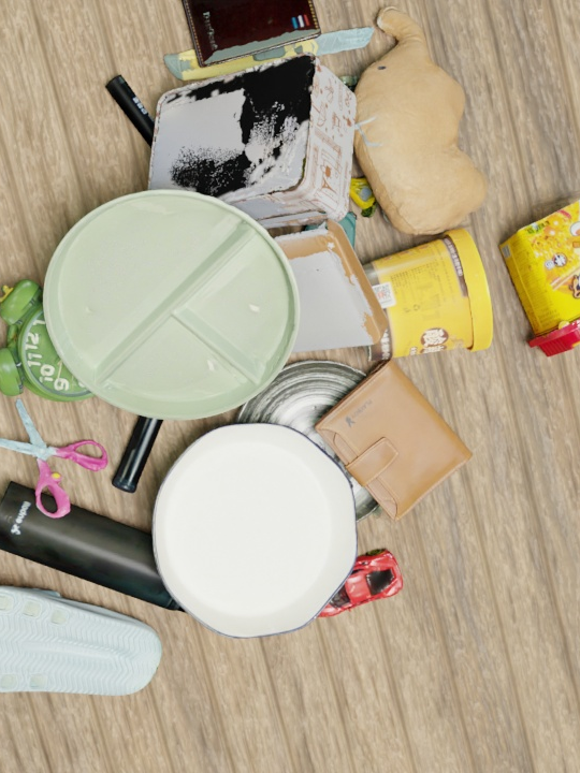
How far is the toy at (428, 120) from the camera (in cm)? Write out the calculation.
Opposite edges: (381, 9), (437, 234)
Real size across the view ≈ 22.2 cm
Apparent size = sqrt((437 - 381)^2 + (234 - 9)^2) = 232 px
Focal length ≈ 990 px
Distance from the camera = focal length * real size / apparent size = 990 * 22.2 / 232 = 94.7 cm
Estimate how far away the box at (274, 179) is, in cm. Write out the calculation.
Opposite edges: (255, 67), (295, 354)
Real size across the view ≈ 26.5 cm
Apparent size = sqrt((295 - 255)^2 + (354 - 67)^2) = 290 px
Distance from the camera = focal length * real size / apparent size = 990 * 26.5 / 290 = 90.5 cm
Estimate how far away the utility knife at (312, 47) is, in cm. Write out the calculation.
Opposite edges: (166, 68), (370, 40)
Real size across the view ≈ 20.3 cm
Apparent size = sqrt((370 - 166)^2 + (68 - 40)^2) = 206 px
Distance from the camera = focal length * real size / apparent size = 990 * 20.3 / 206 = 97.6 cm
